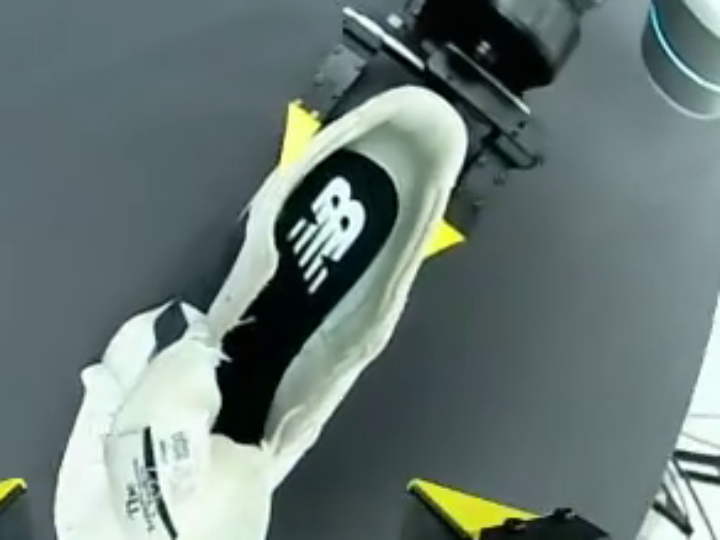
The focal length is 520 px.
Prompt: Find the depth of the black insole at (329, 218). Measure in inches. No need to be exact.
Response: 11

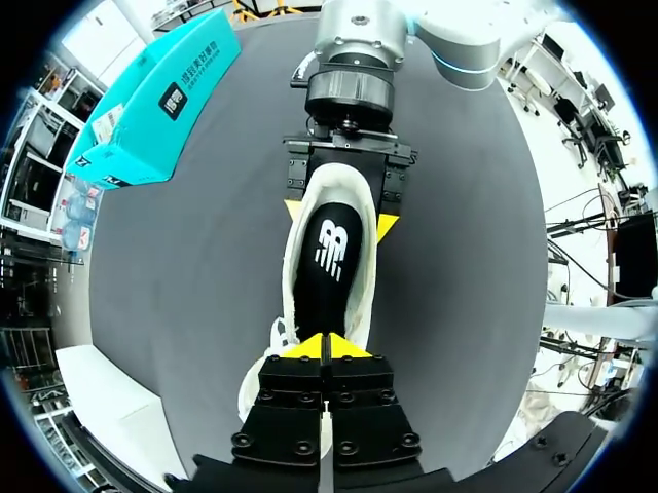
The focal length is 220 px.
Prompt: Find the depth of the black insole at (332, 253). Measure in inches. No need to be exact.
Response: 9

